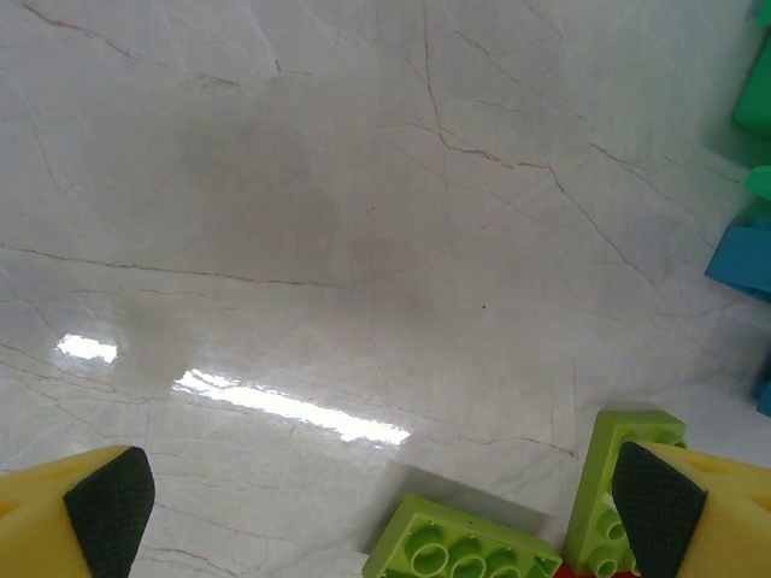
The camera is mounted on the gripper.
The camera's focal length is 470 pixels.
Q1. Are the gripper fingertips closer than 100 millimetres to the lime green lego at (429, 538)?
A) Yes
B) No
A1. A

Q2. What advance is still needed to bring the fingertips level with the blue lego at (740, 264)?
A) 76 millimetres
B) 113 millimetres
A2. A

Q3. How far do I need to slide sideways to line up with the blue lego at (740, 264)?
A) 120 millimetres to the left
B) 120 millimetres to the right
A3. B

